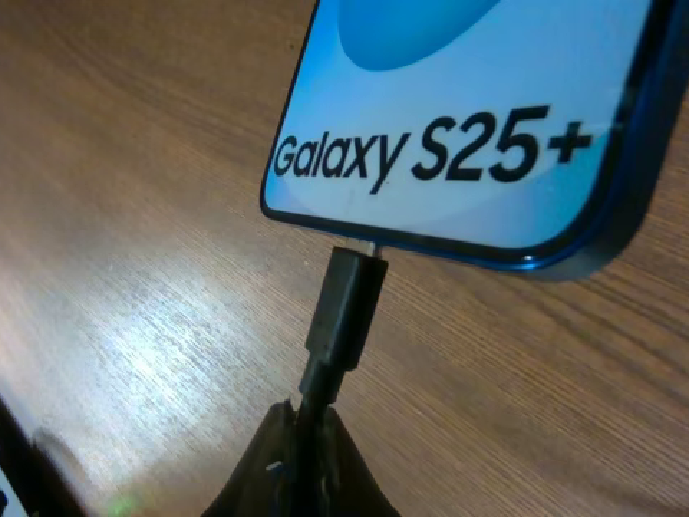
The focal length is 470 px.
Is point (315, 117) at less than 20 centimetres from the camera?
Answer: yes
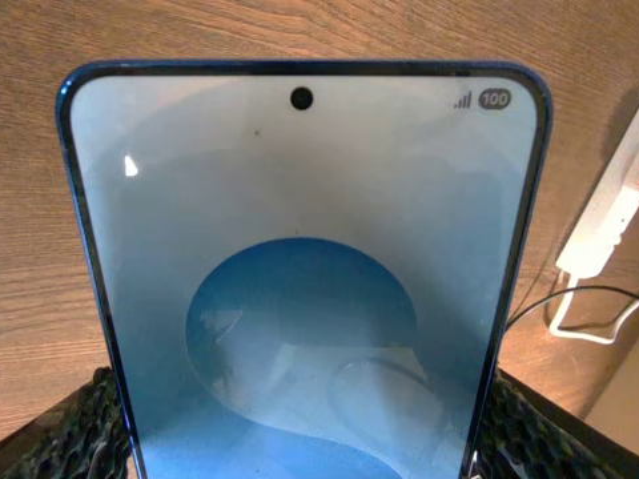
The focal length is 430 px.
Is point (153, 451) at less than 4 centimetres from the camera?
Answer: no
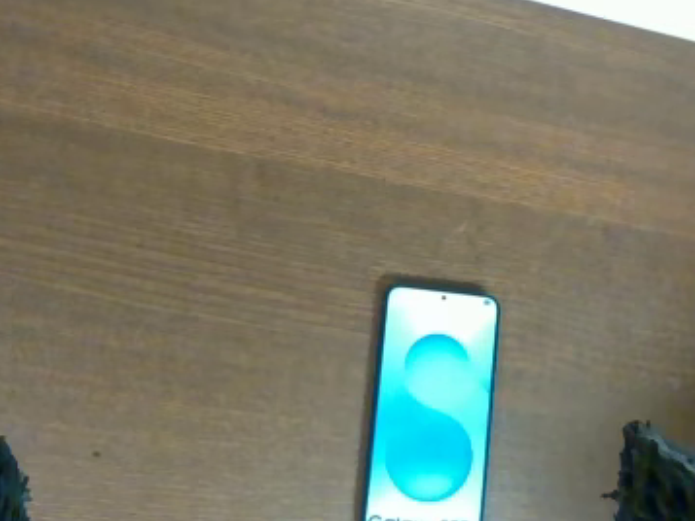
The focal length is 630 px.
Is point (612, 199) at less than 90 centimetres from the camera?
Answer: yes
